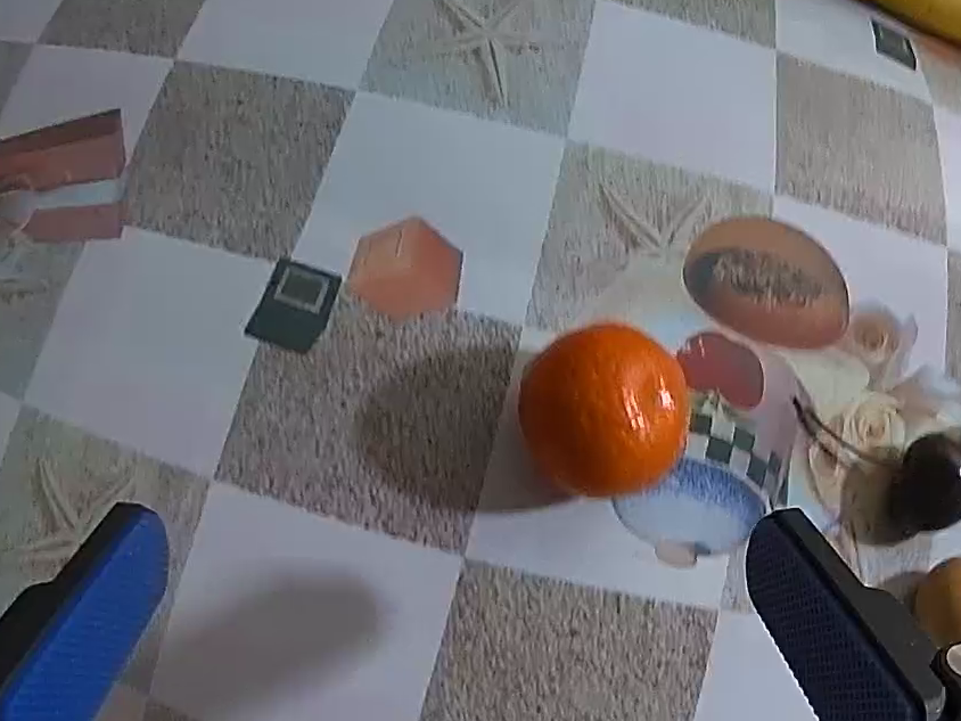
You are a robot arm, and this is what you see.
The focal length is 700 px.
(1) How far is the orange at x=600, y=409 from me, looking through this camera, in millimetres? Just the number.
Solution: 142
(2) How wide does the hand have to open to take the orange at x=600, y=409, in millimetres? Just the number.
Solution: 38
